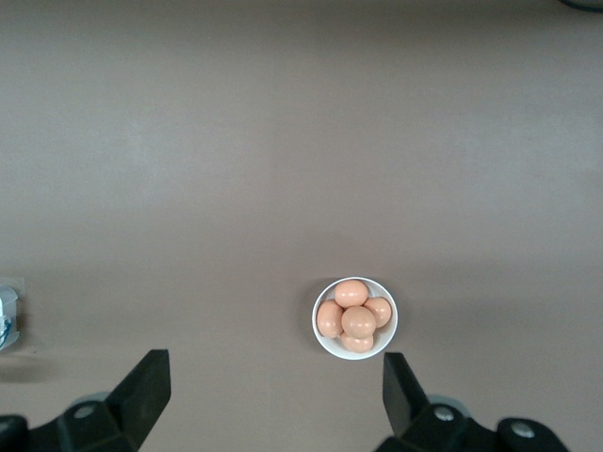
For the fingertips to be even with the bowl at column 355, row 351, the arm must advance 32.4 cm.
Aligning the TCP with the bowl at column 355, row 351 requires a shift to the right.
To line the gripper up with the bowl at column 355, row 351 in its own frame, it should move 8.6 cm to the right and 15.1 cm down.
